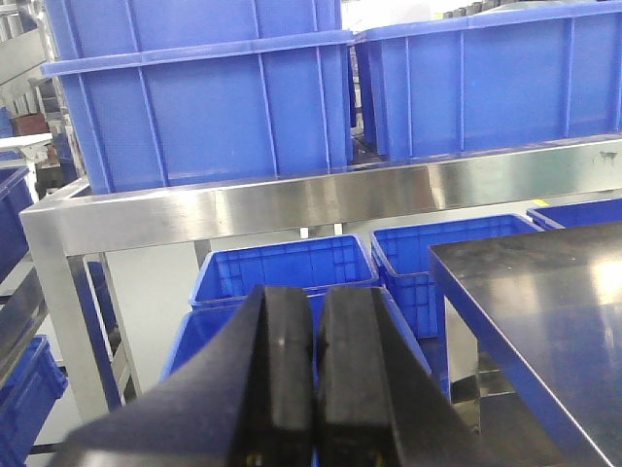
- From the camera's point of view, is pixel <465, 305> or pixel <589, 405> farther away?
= pixel <465, 305>
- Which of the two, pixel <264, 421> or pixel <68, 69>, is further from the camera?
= pixel <68, 69>
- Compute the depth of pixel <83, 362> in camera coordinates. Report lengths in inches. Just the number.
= 23.0
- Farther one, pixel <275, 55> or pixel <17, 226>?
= pixel <17, 226>
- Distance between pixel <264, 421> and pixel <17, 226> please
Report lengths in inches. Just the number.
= 45.2
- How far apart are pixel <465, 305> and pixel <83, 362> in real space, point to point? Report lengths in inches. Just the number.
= 17.6
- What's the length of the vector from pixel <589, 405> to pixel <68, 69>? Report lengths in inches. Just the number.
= 22.2
